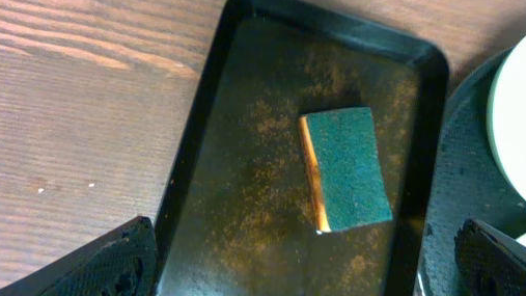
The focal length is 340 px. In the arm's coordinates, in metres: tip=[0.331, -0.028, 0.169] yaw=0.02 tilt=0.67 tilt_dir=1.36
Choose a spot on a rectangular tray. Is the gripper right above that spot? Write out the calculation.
Rectangular tray: at (302, 59)
Where the gripper would land: (264, 203)
Offset right in the image ≈ 0.028 m
Offset up in the image ≈ 0.120 m
Image right, in the arm's axes = (cos(yaw), sin(yaw)) = (cos(0.02), sin(0.02)) = (1.000, 0.020)
Image up, in the arm's axes = (-sin(yaw), cos(yaw)) = (-0.020, 1.000)
Move = offset right × image right + offset up × image up = 0.028 × (1.000, 0.020) + 0.120 × (-0.020, 1.000) = (0.026, 0.121) m
Target = tip + move = (0.331, -0.028) + (0.026, 0.121) = (0.357, 0.093) m
Distance to move = √(0.026² + 0.121²) = 0.124 m
Lined up (within 0.02 m)? 0.124 ≥ 0.02, so no
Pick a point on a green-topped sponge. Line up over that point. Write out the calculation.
Green-topped sponge: at (351, 204)
Where the gripper would land: (264, 203)
Offset right in the image ≈ 0.061 m
Offset up in the image ≈ 0.001 m
Image right, in the arm's axes = (cos(yaw), sin(yaw)) = (cos(0.02), sin(0.02)) = (1.000, 0.020)
Image up, in the arm's axes = (-sin(yaw), cos(yaw)) = (-0.020, 1.000)
Move = offset right × image right + offset up × image up = 0.061 × (1.000, 0.020) + 0.001 × (-0.020, 1.000) = (0.061, 0.002) m
Target = tip + move = (0.331, -0.028) + (0.061, 0.002) = (0.392, -0.026) m
Distance to move = √(0.061² + 0.002²) = 0.061 m
Already lined up (within 0.02 m)? 0.061 ≥ 0.02, so no
